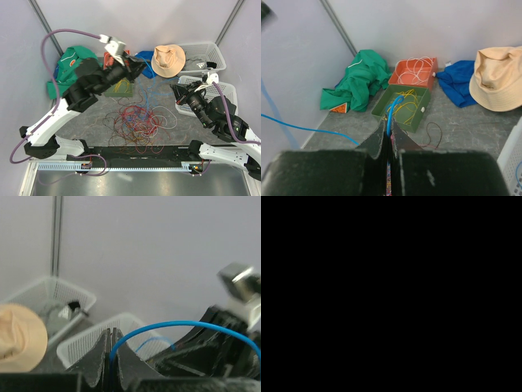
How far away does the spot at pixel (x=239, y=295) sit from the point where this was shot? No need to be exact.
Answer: 26 cm.
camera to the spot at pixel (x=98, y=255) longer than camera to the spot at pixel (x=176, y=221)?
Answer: Yes.
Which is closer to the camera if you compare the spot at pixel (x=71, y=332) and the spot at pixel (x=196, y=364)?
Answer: The spot at pixel (x=196, y=364).
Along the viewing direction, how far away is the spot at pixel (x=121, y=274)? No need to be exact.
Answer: 84 cm.
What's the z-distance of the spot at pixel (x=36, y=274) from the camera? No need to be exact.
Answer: 90 cm.
